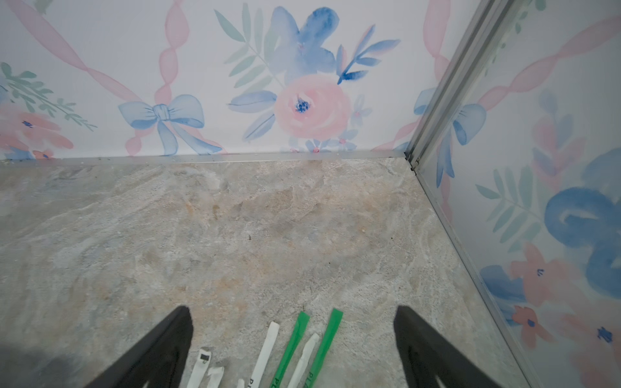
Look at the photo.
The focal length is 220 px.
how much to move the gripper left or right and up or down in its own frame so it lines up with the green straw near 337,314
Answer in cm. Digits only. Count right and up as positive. (4.3, -15.3)
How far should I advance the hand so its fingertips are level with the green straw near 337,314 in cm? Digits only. 11.4
